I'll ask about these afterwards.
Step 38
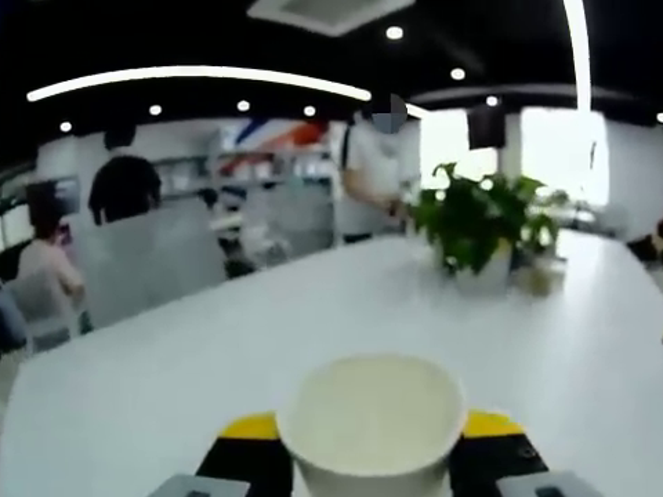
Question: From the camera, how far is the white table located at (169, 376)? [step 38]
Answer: Depth: 0.39 m.

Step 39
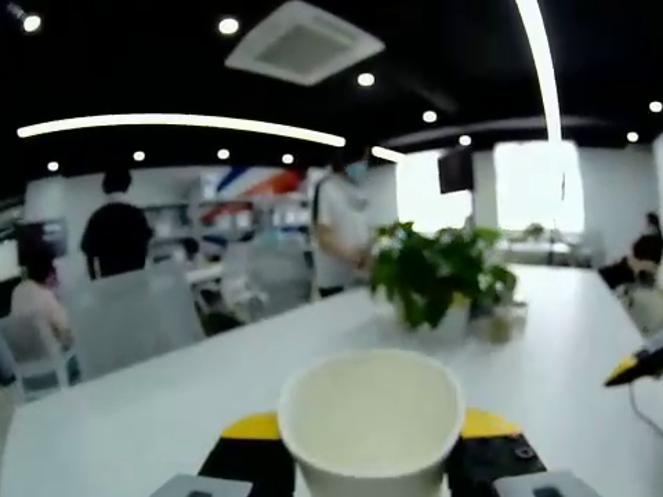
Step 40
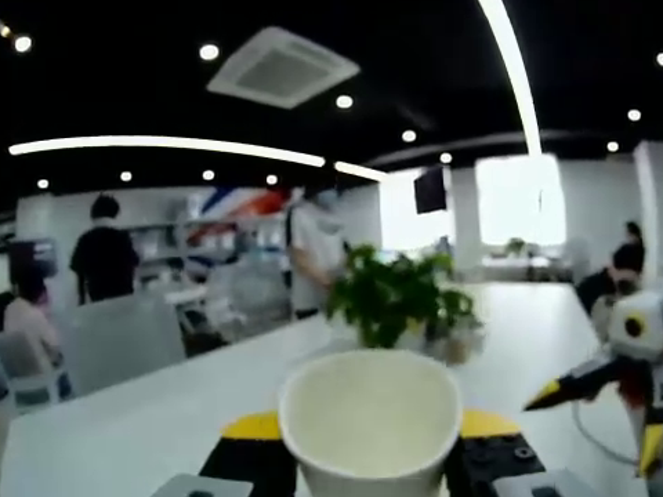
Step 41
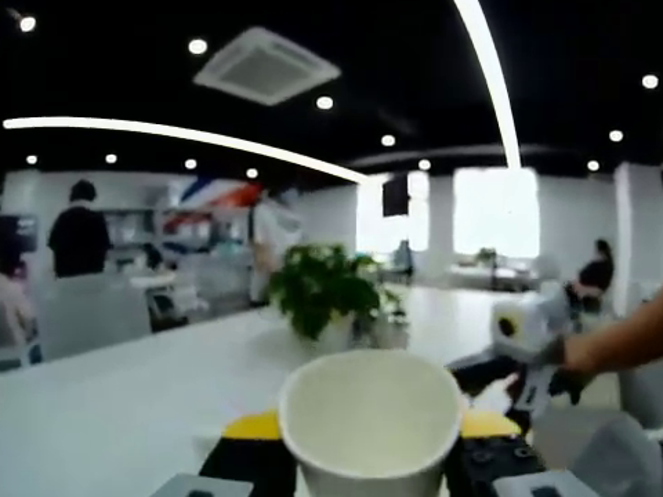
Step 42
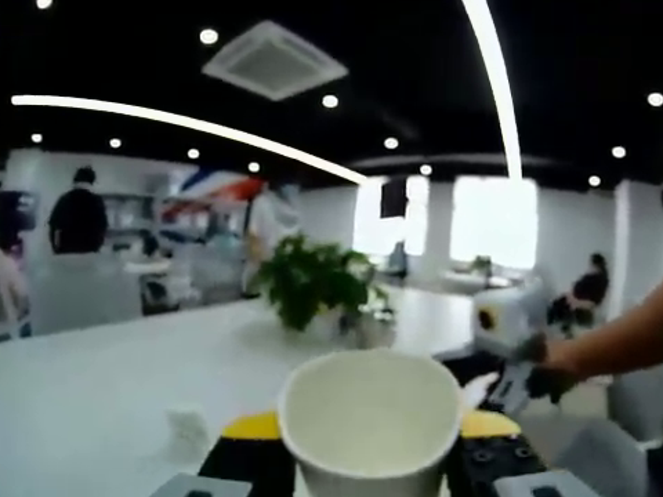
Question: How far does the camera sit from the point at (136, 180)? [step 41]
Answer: Depth: 4.30 m.

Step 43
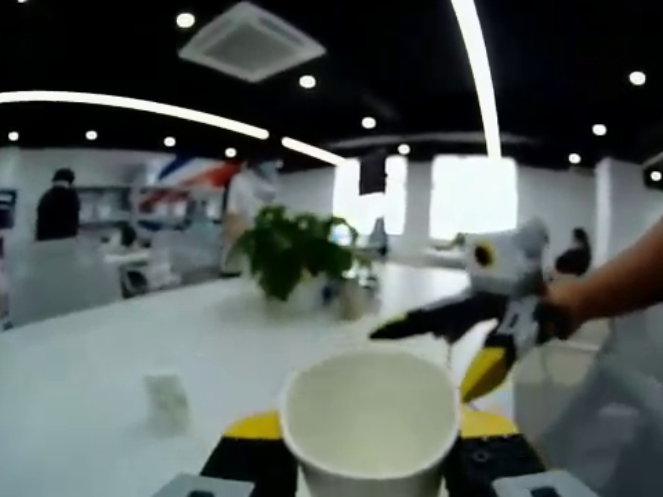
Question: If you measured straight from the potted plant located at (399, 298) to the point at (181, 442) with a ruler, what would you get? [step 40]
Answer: Roughly 0.56 m in a straight line.

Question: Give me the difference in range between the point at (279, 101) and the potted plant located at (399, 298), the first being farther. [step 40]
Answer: Approximately 1.88 m.

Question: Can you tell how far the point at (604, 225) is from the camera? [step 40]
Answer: Depth: 3.33 m.

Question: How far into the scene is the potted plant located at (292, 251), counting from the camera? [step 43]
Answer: It's roughly 0.74 m from the lens.

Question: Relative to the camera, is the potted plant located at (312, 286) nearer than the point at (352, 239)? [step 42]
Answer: Yes

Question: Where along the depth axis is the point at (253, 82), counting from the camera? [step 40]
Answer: It's roughly 2.10 m from the lens.

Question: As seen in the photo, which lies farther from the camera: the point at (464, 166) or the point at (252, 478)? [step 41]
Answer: The point at (464, 166) is deeper.

